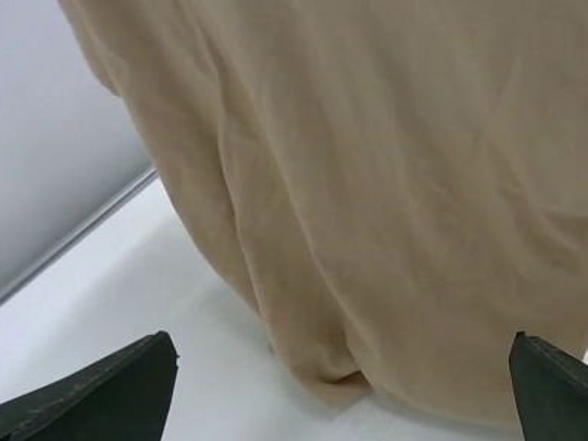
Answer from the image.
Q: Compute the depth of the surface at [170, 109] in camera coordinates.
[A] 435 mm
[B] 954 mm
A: A
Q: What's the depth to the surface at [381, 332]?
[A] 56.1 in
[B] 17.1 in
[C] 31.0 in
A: B
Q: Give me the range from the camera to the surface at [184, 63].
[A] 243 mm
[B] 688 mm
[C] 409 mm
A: C
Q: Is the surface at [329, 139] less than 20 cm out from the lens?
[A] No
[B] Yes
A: A
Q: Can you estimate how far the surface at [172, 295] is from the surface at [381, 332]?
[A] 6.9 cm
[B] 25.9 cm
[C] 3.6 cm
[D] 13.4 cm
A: B
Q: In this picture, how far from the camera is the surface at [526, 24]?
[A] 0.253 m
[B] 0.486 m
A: A
